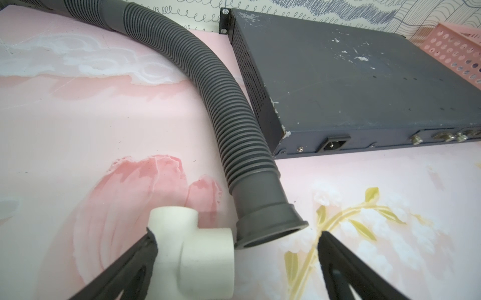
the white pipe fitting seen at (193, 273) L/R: left
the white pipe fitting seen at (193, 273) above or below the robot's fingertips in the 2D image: below
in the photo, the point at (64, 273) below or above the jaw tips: below
